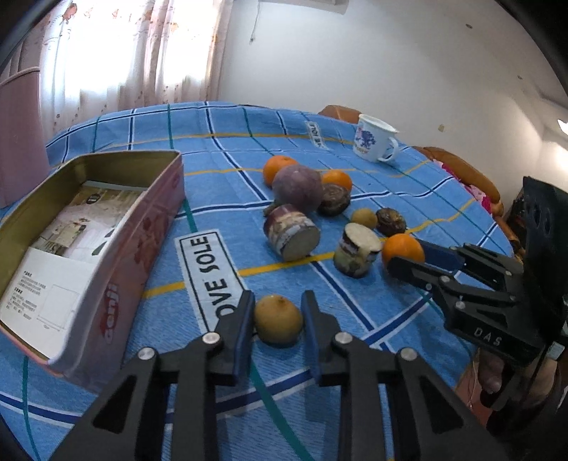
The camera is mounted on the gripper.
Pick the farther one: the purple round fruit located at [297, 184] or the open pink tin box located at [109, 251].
purple round fruit
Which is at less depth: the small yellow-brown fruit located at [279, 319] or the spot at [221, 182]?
small yellow-brown fruit located at [279, 319]
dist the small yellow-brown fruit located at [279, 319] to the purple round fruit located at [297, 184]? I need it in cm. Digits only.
11.9
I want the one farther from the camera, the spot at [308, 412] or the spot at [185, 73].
spot at [185, 73]
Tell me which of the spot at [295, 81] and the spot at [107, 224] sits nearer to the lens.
spot at [107, 224]
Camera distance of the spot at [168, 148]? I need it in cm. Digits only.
29.5
